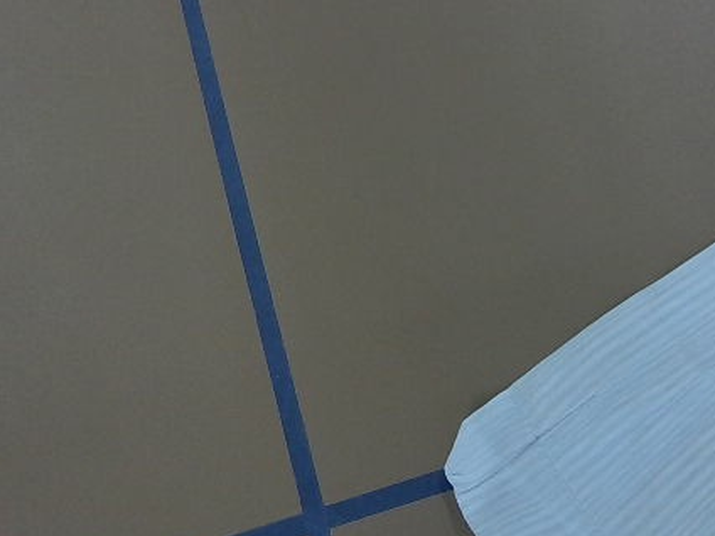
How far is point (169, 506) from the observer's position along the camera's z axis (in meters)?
0.379

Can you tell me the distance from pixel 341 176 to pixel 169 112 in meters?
0.101

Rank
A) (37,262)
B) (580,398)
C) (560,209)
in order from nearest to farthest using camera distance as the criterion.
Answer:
(580,398), (560,209), (37,262)

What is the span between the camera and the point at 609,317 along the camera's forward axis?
1.229 feet

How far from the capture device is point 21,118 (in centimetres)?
44.0

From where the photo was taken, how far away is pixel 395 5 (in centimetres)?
43.2

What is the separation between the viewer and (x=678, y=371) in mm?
364

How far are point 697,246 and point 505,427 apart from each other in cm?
13.3

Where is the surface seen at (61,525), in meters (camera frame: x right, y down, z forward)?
(-0.136, 0.119, 0.383)

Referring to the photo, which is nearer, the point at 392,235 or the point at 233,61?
the point at 392,235

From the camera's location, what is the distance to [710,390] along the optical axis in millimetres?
360

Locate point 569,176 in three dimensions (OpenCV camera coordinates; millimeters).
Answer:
(109, -47, 396)

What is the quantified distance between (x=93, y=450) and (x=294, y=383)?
3.90 inches

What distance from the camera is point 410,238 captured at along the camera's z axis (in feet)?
1.304

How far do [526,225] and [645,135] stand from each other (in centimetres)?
8.0

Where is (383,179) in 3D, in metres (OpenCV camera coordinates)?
(0.014, -0.046, 0.407)

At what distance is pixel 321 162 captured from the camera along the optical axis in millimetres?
413

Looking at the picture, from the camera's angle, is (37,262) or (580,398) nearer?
(580,398)

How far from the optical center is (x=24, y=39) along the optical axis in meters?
0.452

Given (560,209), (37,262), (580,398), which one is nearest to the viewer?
(580,398)

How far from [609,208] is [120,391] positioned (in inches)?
10.17

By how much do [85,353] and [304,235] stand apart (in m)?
0.121

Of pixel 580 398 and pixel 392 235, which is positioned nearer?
pixel 580 398
